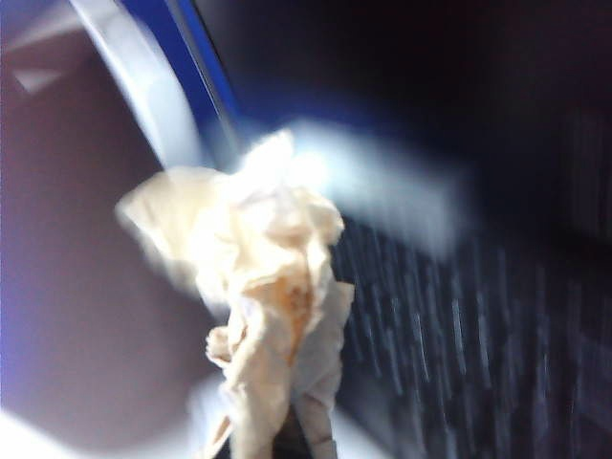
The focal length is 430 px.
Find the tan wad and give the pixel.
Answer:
(269, 288)

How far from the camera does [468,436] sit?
25.3 cm

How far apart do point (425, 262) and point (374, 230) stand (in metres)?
0.059

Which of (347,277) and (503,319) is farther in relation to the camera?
(347,277)

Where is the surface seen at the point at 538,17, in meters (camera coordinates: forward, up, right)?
(0.170, 0.082, 0.088)

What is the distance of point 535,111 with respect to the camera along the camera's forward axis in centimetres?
19.7

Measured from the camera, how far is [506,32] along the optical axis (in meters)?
0.183

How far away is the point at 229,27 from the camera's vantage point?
34.2cm

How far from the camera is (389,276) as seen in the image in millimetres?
345

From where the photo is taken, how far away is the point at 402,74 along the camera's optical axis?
242mm

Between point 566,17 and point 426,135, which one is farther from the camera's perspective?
point 426,135

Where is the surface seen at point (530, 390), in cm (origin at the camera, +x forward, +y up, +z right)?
(25.5, -9.5, 12.8)

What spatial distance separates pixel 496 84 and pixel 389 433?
20.9cm

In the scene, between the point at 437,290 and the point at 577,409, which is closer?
the point at 577,409

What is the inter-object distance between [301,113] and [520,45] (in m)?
0.186

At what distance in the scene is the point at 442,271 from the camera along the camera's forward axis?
33.0 centimetres

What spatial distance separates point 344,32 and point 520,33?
0.105 meters

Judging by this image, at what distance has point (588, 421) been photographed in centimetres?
23.5
